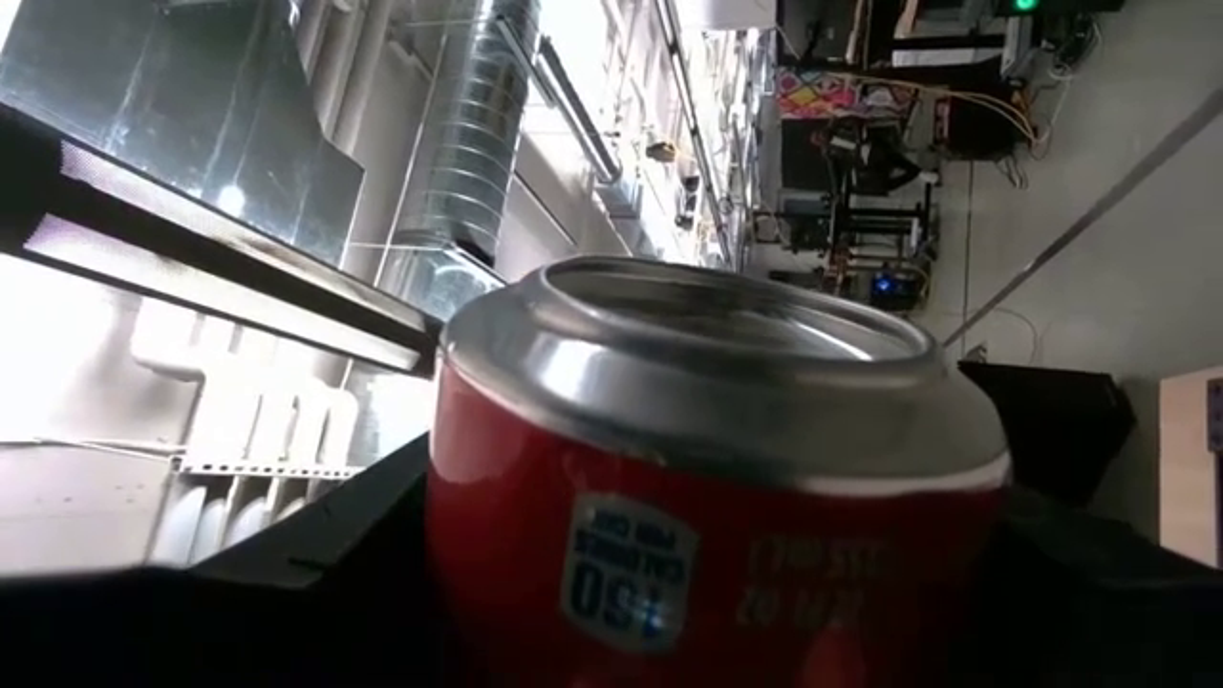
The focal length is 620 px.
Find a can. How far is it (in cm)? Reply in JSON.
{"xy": [708, 354], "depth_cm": 6.6}
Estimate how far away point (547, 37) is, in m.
3.30
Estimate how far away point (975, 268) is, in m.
3.98
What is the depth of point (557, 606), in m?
0.06
